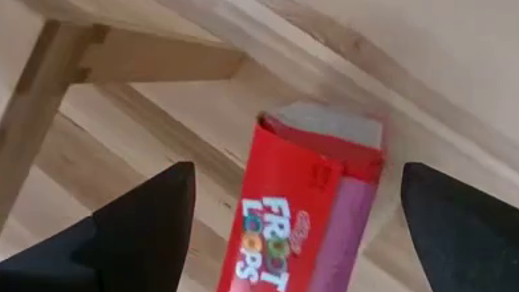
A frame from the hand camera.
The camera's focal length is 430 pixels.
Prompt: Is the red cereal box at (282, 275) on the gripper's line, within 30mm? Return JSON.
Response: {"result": false}

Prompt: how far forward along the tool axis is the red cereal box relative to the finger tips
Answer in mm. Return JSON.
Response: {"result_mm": 30}

